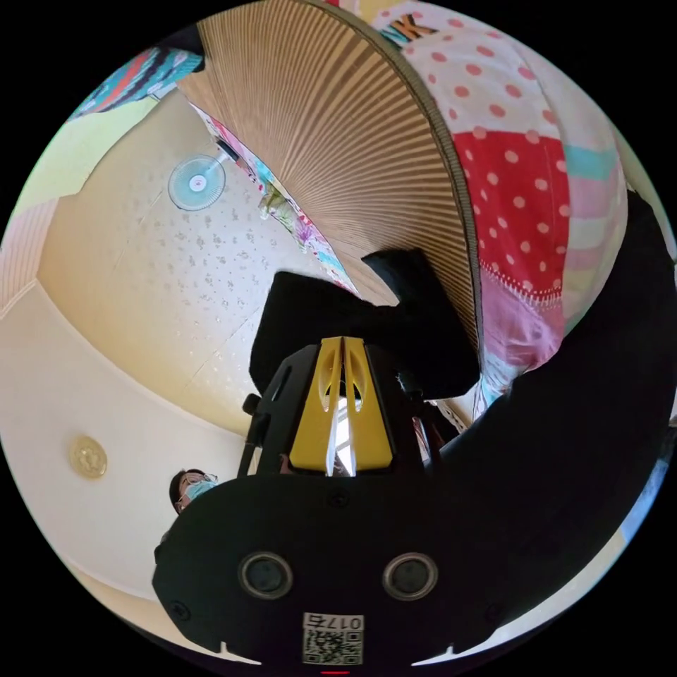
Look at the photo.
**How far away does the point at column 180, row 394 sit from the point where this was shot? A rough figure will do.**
1.7 metres

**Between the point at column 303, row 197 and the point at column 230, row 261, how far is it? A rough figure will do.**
1.0 metres

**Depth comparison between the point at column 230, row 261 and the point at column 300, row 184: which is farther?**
the point at column 230, row 261

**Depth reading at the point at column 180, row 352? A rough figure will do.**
1.5 metres

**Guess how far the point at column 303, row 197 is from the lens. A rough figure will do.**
0.5 metres

